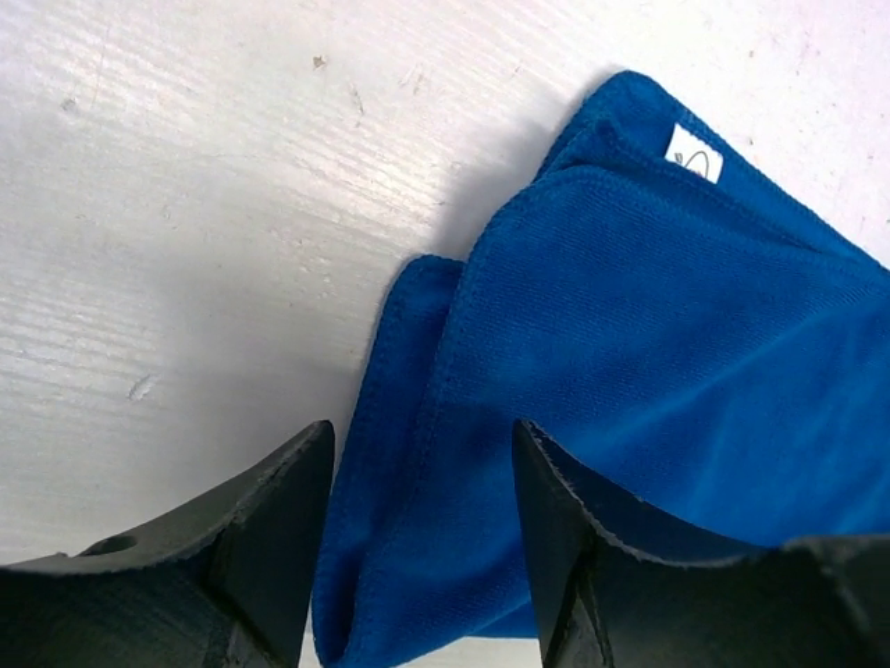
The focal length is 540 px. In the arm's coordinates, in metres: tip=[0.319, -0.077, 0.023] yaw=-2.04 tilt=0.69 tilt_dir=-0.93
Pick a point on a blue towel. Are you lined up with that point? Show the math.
Blue towel: pixel (677, 320)
Going straight down, the gripper lands at: (420, 424)
Error right in the picture ≈ 0.091 m
Error up in the picture ≈ 0.022 m
Picture right, in the arm's axes = (cos(yaw), sin(yaw)) = (cos(-2.04), sin(-2.04)) = (-0.452, -0.892)
Picture up, in the arm's axes = (-sin(yaw), cos(yaw)) = (0.892, -0.452)
Move = error right · picture right + error up · picture up = 0.091 · (-0.452, -0.892) + 0.022 · (0.892, -0.452) = (-0.022, -0.091) m
Goal = tip + move = (0.319, -0.077) + (-0.022, -0.091) = (0.297, -0.168) m
Length of the move = √((-0.022)² + (-0.091)²) = 0.094 m
Lined up (within 0.02 m)? 0.094 ≥ 0.02, so no
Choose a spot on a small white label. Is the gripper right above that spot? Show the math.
Small white label: pixel (687, 149)
Going straight down, the gripper lands at: (420, 424)
Error right in the picture ≈ 0.092 m
Error up in the picture ≈ 0.077 m
Picture right, in the arm's axes = (cos(yaw), sin(yaw)) = (cos(-2.04), sin(-2.04)) = (-0.452, -0.892)
Picture up, in the arm's axes = (-sin(yaw), cos(yaw)) = (0.892, -0.452)
Move = error right · picture right + error up · picture up = 0.092 · (-0.452, -0.892) + 0.077 · (0.892, -0.452) = (0.027, -0.117) m
Goal = tip + move = (0.319, -0.077) + (0.027, -0.117) = (0.346, -0.194) m
Length of the move = √(0.027² + (-0.117)²) = 0.120 m
Lined up (within 0.02 m)? 0.120 ≥ 0.02, so no
